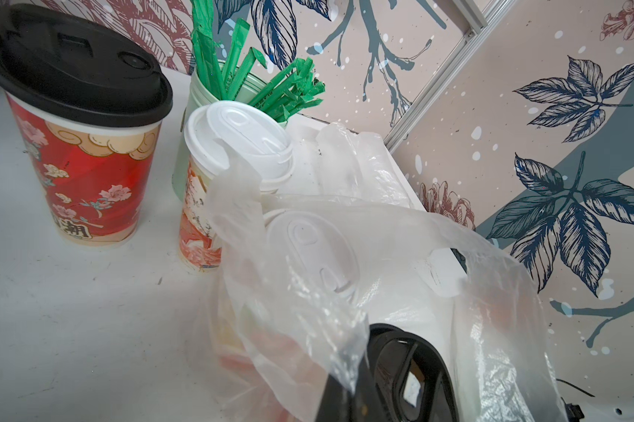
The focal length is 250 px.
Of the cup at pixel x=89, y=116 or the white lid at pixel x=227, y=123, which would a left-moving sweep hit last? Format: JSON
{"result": "the cup"}
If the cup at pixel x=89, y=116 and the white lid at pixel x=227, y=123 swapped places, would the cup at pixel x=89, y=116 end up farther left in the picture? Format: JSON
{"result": "no"}
